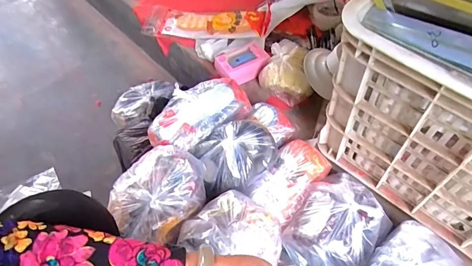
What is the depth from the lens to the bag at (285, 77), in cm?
73.2
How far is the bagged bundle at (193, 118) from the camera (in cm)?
62.7
